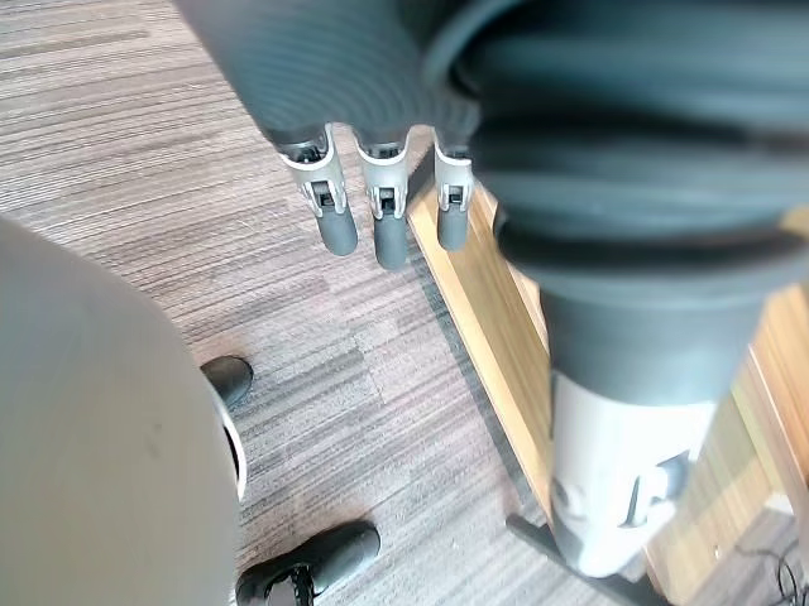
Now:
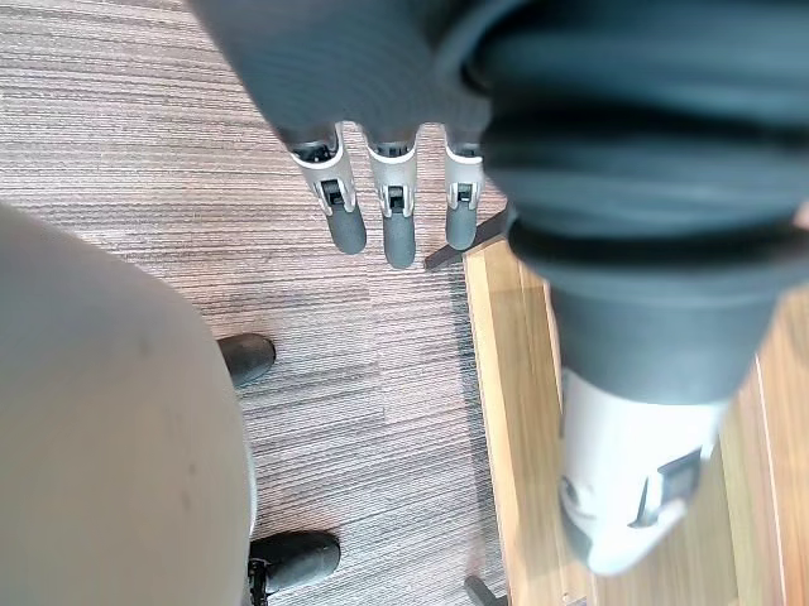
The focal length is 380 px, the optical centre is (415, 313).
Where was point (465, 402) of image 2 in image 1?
[455, 359]
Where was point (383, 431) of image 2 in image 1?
[384, 410]
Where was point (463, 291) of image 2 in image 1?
[420, 255]
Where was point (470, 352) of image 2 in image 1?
[445, 311]
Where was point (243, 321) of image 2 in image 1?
[209, 348]
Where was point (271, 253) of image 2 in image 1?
[214, 272]
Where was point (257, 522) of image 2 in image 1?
[288, 532]
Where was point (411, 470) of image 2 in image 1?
[423, 438]
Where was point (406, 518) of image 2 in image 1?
[432, 483]
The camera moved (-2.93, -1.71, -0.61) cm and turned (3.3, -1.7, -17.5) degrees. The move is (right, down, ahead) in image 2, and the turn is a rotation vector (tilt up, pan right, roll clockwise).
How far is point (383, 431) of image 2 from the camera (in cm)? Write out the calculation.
In image 1: (384, 410)
Lens distortion: small
Without the rotation = (384, 410) rotated by (-3.3, 1.7, 17.5) degrees = (363, 421)
Disparity in x = 363 - 383 = -20 px
Pixels from centre = 363 - 415 = -52 px
Depth = (focal length * move right - pixels from centre * move ahead) / disparity = (380 * (-2.93) - (-52) * (-0.61)) / (-20) = (-1113.4 - 31.72) / (-20) = -1145.12 / (-20) = 57.3 cm
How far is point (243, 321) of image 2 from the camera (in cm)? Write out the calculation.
In image 1: (209, 348)
Lens distortion: small
Without the rotation = (209, 348) rotated by (-3.3, 1.7, 17.5) degrees = (219, 308)
Disparity in x = 219 - 243 = -24 px
Pixels from centre = 219 - 415 = -196 px
Depth = (focal length * move right - pixels from centre * move ahead) / disparity = (380 * (-2.93) - (-196) * (-0.61)) / (-24) = (-1113.4 - 119.56) / (-24) = -1232.96 / (-24) = 51.4 cm
